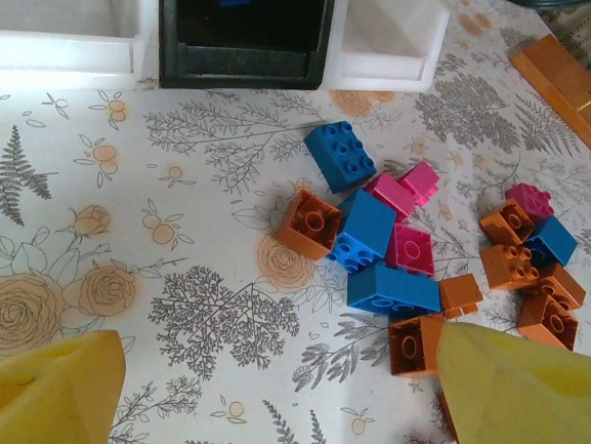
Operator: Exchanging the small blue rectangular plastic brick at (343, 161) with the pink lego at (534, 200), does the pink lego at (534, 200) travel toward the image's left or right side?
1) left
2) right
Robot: 1
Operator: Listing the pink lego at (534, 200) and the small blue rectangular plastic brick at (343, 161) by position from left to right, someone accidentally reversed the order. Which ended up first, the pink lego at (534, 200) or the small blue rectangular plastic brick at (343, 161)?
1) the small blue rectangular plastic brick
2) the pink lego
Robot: 2
